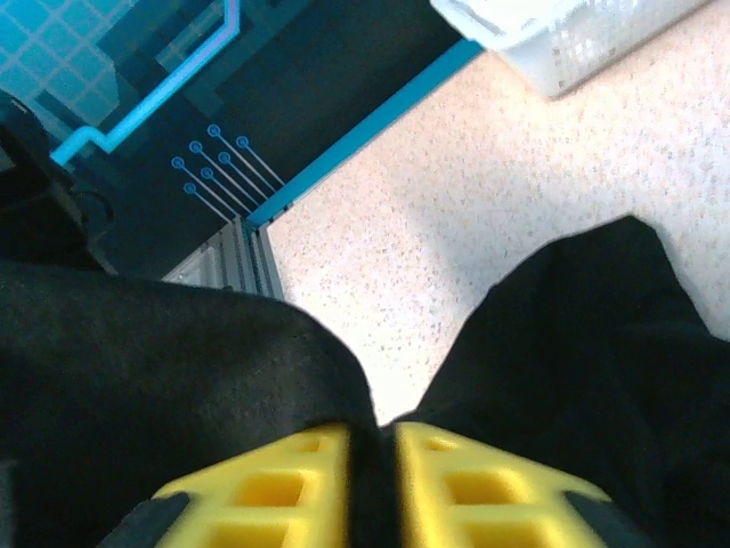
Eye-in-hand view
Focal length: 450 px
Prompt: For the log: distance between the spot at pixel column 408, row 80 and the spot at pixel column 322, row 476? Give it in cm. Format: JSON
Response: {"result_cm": 70.7}

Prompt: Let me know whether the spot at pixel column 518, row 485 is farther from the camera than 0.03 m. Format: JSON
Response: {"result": true}

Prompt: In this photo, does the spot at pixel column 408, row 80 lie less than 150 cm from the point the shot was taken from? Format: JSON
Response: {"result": true}

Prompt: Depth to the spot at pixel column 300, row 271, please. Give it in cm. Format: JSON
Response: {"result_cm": 55.3}

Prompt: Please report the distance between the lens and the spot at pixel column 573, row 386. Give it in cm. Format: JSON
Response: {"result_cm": 27.0}

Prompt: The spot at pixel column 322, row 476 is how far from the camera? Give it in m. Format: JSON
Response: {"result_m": 0.068}

